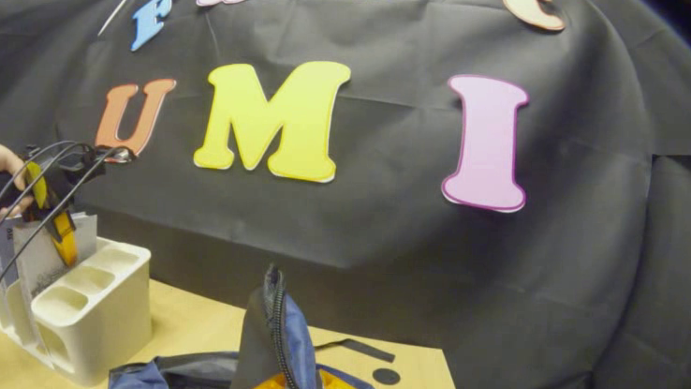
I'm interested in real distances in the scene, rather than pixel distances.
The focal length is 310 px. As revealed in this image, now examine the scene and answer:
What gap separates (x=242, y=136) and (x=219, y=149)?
7.1 cm

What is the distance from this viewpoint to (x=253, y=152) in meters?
0.67

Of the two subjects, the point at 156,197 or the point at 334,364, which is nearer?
the point at 334,364

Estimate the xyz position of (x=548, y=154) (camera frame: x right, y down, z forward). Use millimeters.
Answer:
(394, -115, 504)

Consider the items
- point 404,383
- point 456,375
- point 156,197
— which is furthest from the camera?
point 156,197

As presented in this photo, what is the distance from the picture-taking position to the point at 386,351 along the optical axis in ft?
1.91

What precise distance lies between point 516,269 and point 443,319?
197 millimetres

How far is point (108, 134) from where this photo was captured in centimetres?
78.3

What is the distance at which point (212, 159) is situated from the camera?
2.281ft

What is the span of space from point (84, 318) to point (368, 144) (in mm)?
582

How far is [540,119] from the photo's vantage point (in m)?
0.51

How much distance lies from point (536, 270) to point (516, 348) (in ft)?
0.65

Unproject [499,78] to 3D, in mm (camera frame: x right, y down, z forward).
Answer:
(317, -288, 536)

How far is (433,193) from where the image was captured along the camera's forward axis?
0.56 meters

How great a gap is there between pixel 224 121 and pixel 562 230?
30.98 inches

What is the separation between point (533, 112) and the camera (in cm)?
50.8

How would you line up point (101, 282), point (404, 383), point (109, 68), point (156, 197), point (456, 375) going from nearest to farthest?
point (101, 282) < point (404, 383) < point (456, 375) < point (156, 197) < point (109, 68)

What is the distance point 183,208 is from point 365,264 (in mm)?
466

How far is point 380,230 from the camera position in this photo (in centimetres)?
58.5

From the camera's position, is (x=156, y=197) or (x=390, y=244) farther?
(x=156, y=197)

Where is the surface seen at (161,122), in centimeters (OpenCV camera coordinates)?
(-49.1, -26.1, 73.5)

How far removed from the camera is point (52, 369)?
23.3 cm

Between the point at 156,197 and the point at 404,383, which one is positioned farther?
the point at 156,197
